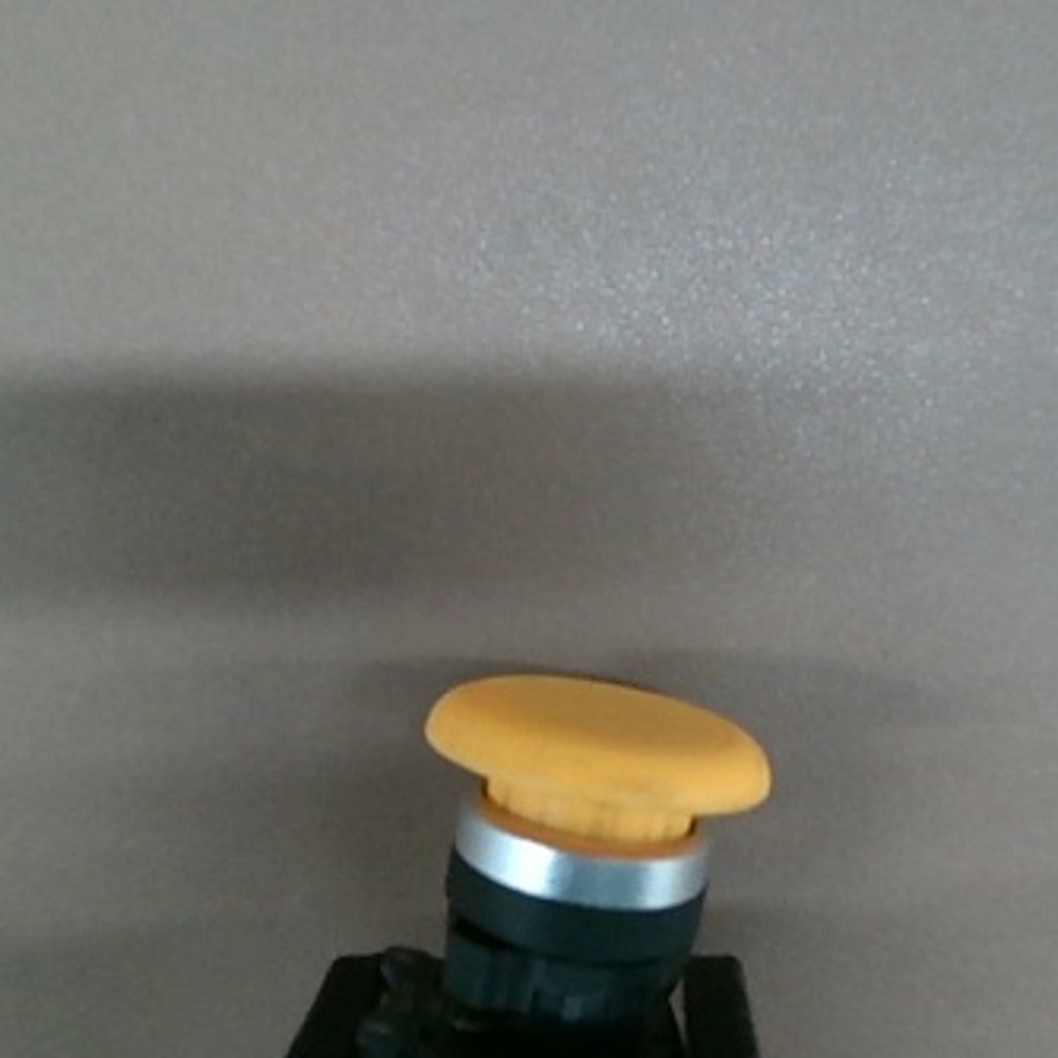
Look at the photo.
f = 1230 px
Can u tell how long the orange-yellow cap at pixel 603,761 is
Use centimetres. 3.8 cm
